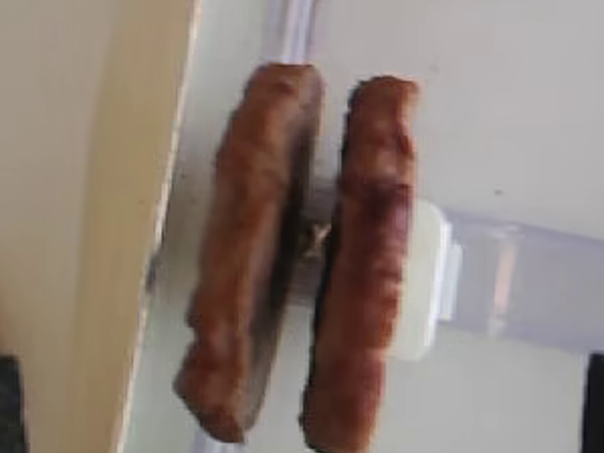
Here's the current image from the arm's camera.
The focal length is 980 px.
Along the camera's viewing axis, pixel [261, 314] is 20.7 cm out.
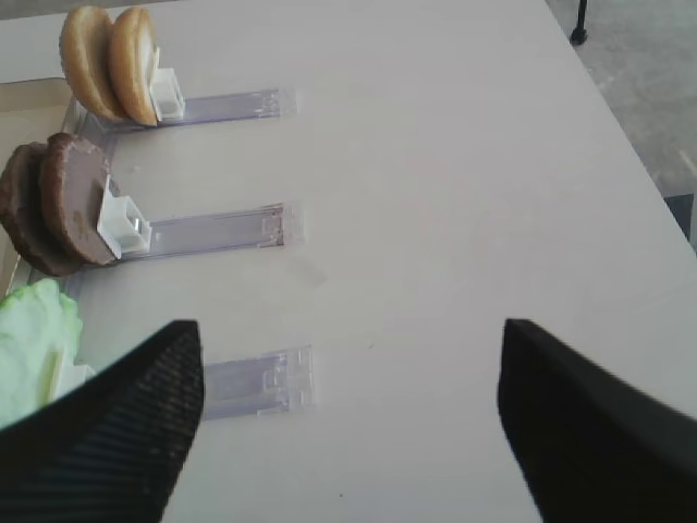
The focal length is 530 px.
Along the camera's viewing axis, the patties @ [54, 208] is 32.0 cm out.
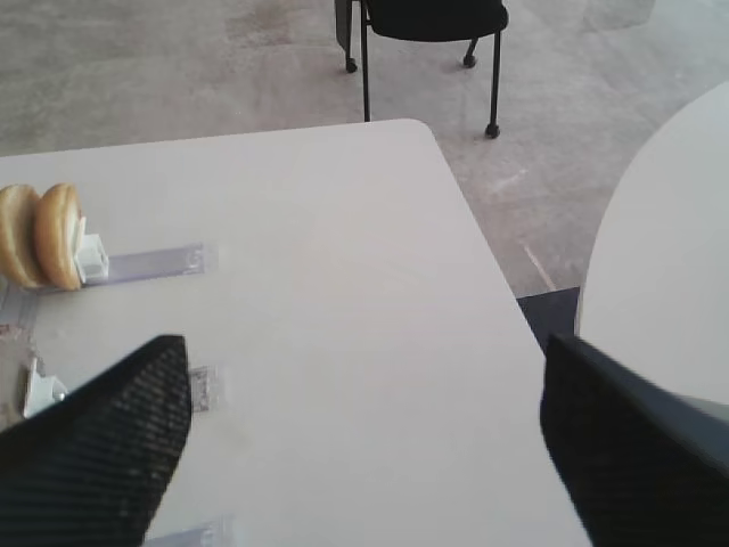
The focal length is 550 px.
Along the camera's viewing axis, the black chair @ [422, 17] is 152.4 cm out.
